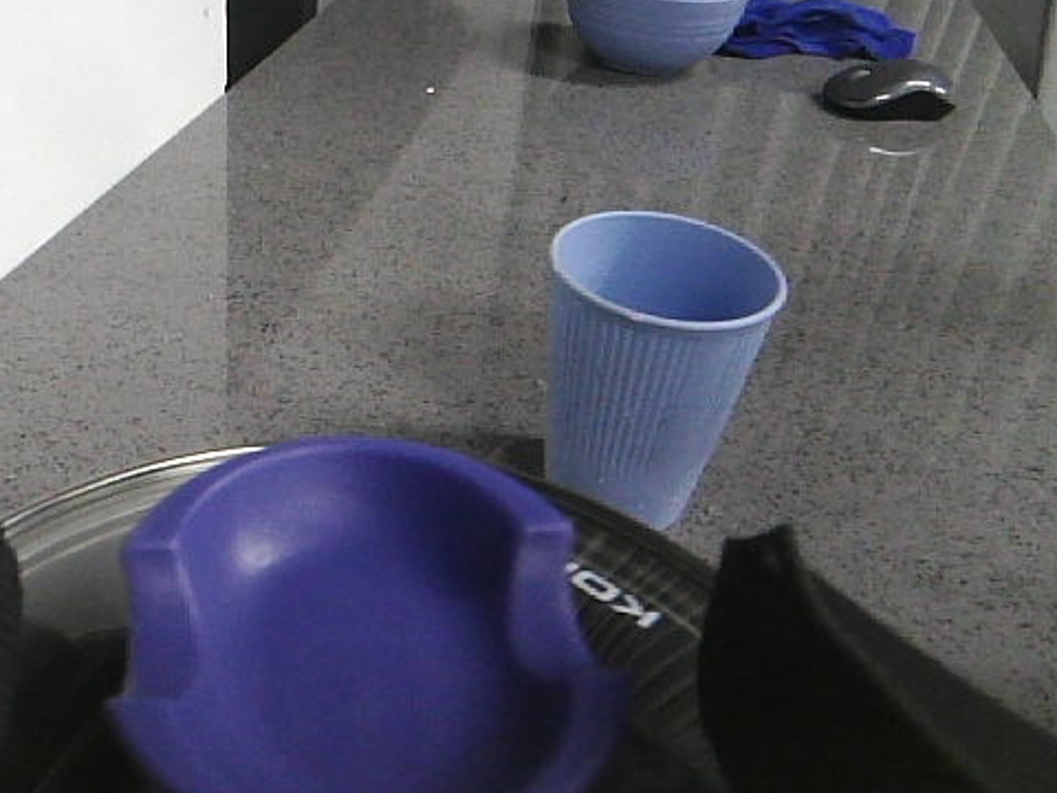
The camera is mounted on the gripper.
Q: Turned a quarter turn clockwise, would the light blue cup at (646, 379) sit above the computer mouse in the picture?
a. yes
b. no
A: a
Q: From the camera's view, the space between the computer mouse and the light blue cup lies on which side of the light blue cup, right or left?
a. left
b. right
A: b
